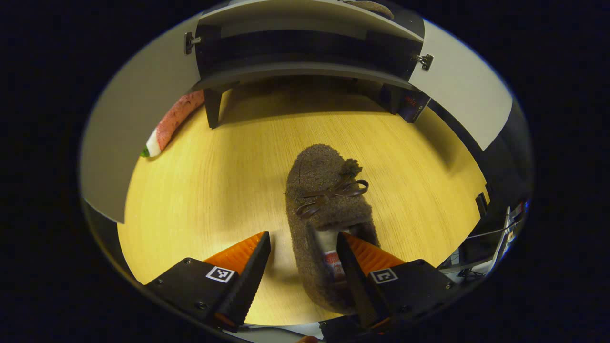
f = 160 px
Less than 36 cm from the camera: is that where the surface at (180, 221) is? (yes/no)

Yes.

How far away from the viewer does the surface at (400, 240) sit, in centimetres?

The surface at (400, 240) sits about 15.7 cm away.

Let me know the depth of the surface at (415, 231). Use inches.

About 6.4 in from the camera.

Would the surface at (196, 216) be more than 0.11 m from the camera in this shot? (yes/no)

Yes.

